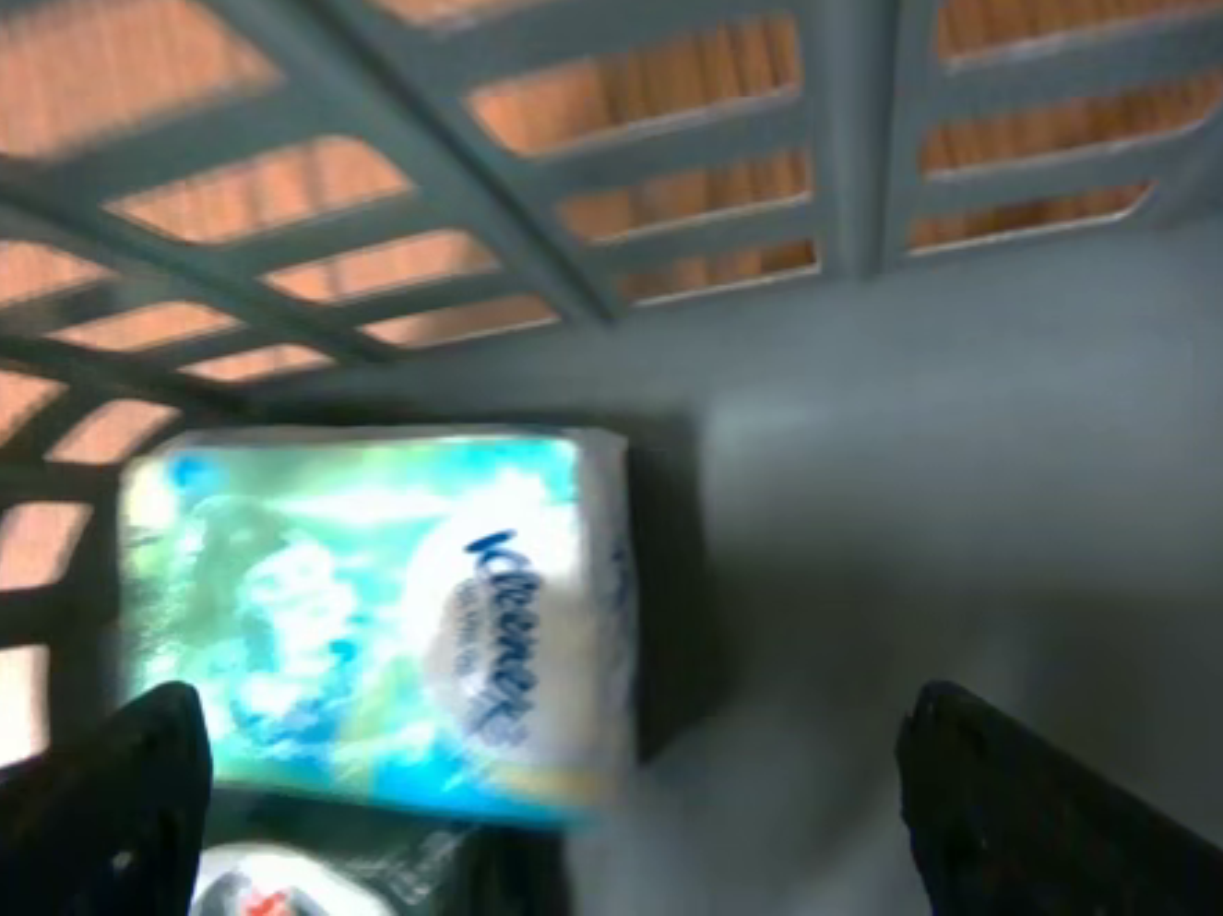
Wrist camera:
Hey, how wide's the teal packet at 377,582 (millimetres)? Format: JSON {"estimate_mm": 53}
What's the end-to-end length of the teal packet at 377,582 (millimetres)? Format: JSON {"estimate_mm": 79}
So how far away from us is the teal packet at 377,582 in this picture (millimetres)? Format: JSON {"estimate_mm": 125}
